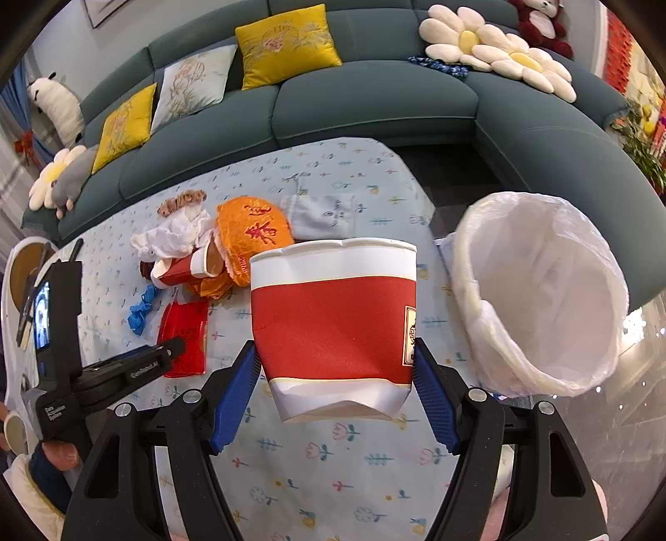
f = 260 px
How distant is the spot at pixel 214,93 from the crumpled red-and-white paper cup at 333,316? Somewhere around 112.9 cm.
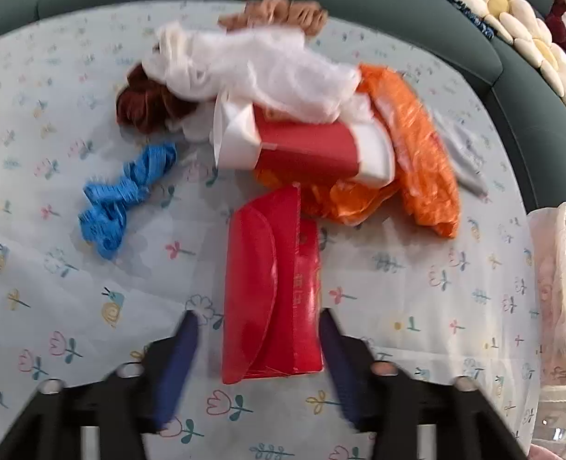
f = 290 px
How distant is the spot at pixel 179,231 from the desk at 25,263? Somewhere around 10.9 cm.
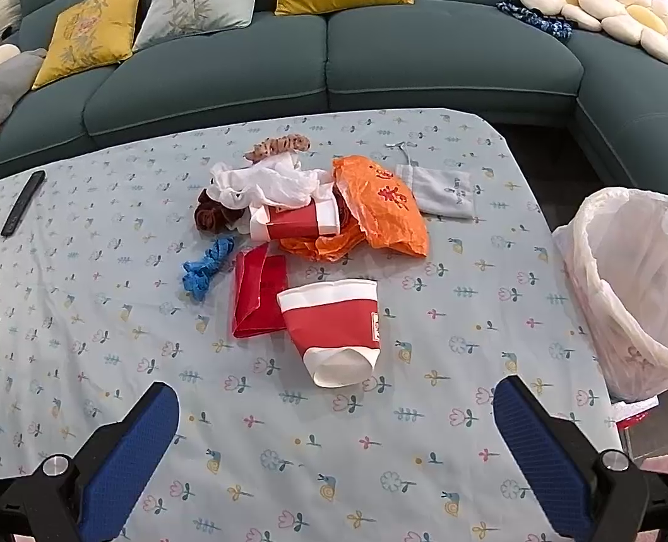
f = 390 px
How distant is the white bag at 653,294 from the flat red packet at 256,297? Somewhere around 54.3 cm.
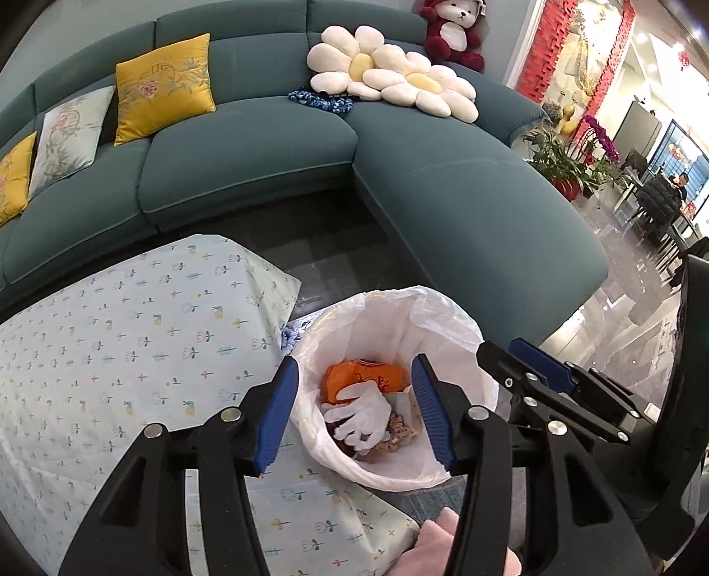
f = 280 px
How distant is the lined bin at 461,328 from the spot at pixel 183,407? Somewhere around 36.3 cm.
